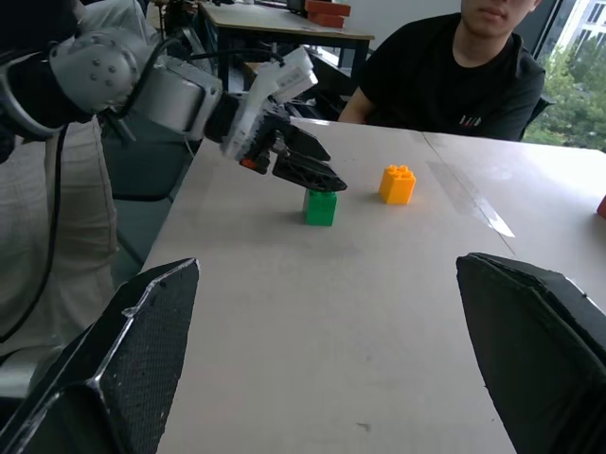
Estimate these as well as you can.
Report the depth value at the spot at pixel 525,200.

Around 51.9 cm

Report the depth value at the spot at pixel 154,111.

Around 32.8 cm

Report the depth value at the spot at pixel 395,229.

Around 42.5 cm

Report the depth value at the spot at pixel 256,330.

Around 29.1 cm

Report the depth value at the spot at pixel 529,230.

Around 45.7 cm

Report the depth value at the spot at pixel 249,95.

Around 34.7 cm

